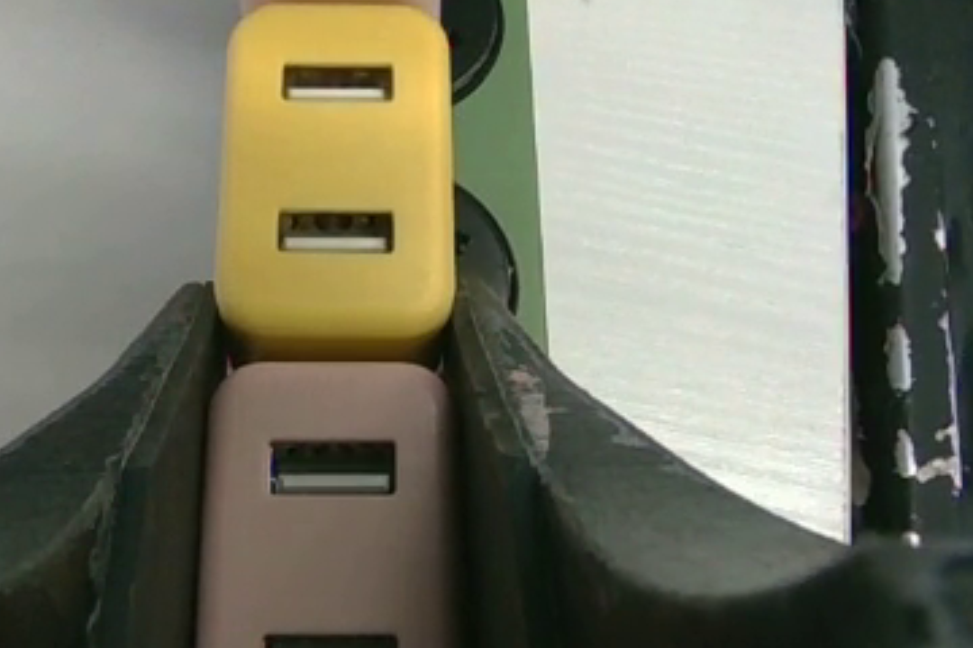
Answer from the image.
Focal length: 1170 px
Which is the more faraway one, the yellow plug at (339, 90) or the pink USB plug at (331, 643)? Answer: the yellow plug
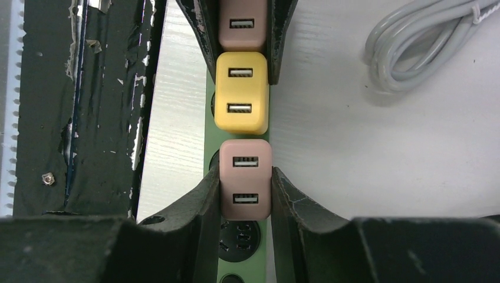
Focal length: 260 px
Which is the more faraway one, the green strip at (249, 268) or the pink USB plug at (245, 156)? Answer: the green strip
